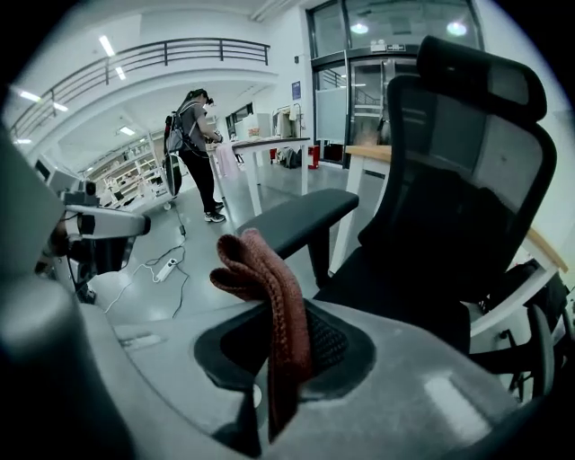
1. How far is the spot at pixel (366,204) from where the picture was taken?
Close to 1.56 m.
2. Identify whichever of the spot at pixel (270,112) and the spot at pixel (285,253) lies farther from the camera.
The spot at pixel (270,112) is the farther one.
3. Straight-line distance, the spot at pixel (363,207) to the spot at pixel (206,216)?
1.89 m or so.
4. depth check: the spot at pixel (206,216) vs the spot at pixel (317,207), which is farther
Probably the spot at pixel (206,216).
5. How far does the spot at pixel (363,207) lie from the point of view of this shot?
Somewhere near 1.51 m.
6. Where along the depth axis is the spot at pixel (294,178), counting from the camera?
2.44 m from the camera.
7. Determine the distance from the spot at pixel (366,204) to the spot at pixel (270,112).
The distance is about 3.64 m.
8. Give an estimate of the distance between the spot at pixel (317,207) and the spot at pixel (294,178).
It comes to 2.44 m.
